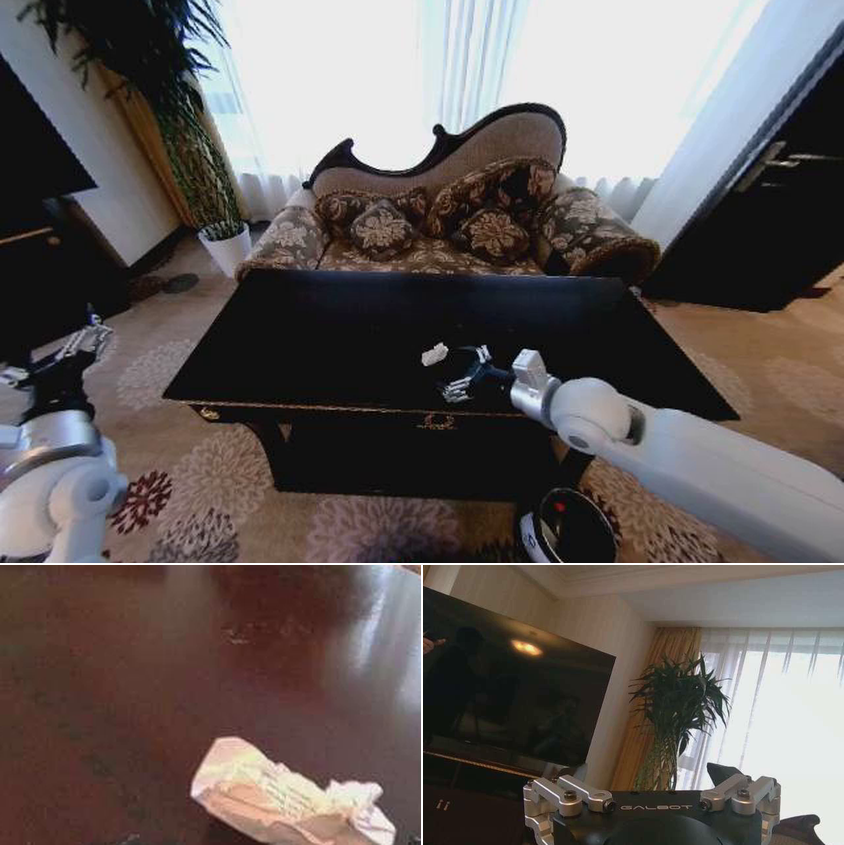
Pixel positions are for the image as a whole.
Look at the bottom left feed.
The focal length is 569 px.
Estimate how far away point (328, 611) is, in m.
0.444
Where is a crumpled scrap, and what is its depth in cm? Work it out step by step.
Location: (290, 802)
Opposite edges: (194, 773), (394, 839)
Size in pixels = √((394 - 194)² + (839 - 773)²) = 211 px
True size ≈ 8.2 cm
Distance from the camera = focal length · true size / size in pixels = 569 · 8.2 / 211 = 22.1 cm
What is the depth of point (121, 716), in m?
0.290
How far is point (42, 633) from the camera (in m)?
0.351
